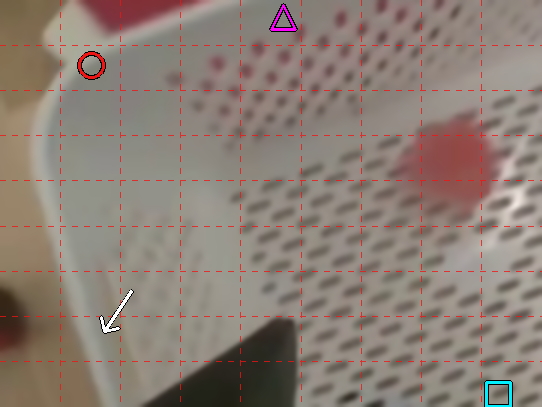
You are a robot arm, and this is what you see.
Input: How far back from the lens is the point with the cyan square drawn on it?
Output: 7.7 inches
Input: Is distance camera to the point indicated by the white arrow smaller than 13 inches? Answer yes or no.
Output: yes
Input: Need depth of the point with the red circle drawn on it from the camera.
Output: 6.0 inches
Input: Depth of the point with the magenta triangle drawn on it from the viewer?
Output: 6.2 inches
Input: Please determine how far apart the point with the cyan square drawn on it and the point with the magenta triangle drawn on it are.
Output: 5.5 inches
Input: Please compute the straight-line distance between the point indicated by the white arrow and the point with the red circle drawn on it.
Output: 2.5 inches
